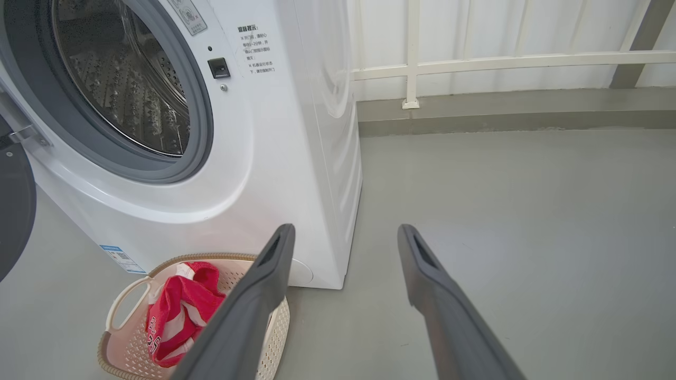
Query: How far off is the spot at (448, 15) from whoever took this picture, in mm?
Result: 1019 mm
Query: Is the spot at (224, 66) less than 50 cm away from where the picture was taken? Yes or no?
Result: yes
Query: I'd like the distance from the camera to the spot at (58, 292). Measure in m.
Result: 0.704 m
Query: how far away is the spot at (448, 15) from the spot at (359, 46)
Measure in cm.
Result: 36.8 cm
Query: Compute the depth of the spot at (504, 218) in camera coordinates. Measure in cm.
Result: 66.7 cm
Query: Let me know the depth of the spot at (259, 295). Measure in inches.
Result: 2.6 in
